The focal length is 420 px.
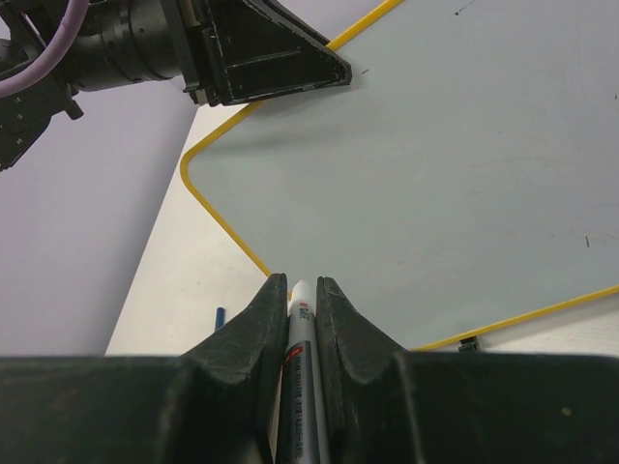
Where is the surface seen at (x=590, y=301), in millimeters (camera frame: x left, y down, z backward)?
(-244, 60, -362)

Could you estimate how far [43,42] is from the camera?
278mm

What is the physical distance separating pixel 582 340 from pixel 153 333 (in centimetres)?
64.3

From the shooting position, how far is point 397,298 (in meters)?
0.377

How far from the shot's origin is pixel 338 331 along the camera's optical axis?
91 mm

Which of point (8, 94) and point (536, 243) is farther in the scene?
point (536, 243)

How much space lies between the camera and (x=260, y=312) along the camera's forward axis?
10.3cm

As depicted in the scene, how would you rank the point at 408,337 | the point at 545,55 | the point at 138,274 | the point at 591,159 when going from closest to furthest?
the point at 545,55 → the point at 591,159 → the point at 408,337 → the point at 138,274

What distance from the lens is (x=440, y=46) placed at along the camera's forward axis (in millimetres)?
248

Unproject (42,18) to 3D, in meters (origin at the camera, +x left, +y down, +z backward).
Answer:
(0.177, -0.141, -0.273)

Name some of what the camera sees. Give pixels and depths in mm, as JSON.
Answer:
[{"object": "marker", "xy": [302, 387], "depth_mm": 95}]

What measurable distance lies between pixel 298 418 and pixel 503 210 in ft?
0.874

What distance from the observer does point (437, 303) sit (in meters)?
0.371

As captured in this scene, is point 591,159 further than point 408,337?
No

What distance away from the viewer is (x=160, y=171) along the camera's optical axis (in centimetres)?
97.5

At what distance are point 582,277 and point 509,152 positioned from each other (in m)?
0.136

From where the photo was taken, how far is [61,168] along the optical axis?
80.6 cm

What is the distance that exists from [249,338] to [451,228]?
0.268 metres
